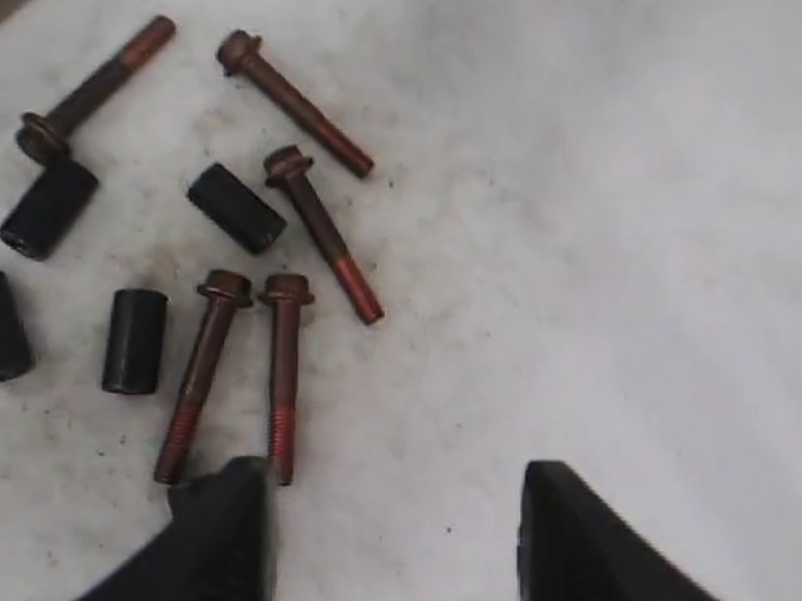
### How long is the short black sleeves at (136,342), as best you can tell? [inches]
~1.4 in.

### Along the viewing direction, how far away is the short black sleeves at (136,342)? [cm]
~26.4 cm.

